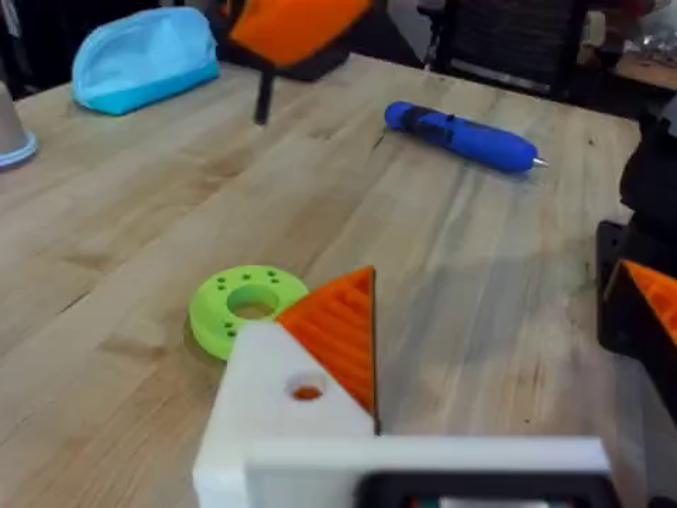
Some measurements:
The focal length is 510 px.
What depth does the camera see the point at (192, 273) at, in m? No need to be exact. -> 0.43 m.
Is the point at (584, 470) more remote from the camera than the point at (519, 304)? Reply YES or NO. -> NO.
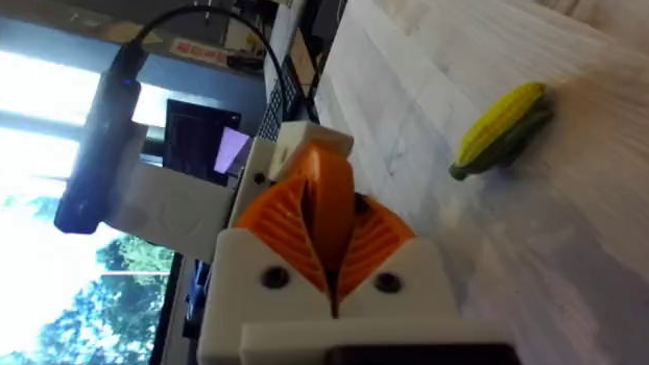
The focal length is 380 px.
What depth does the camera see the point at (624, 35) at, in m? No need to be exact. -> 0.22 m.
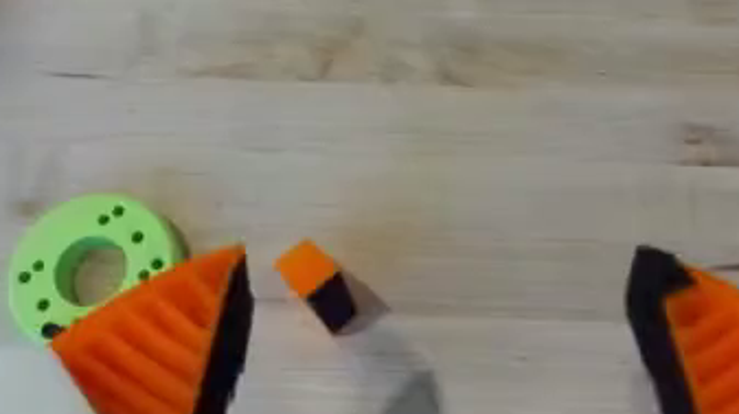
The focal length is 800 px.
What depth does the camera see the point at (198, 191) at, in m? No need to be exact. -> 0.46 m.
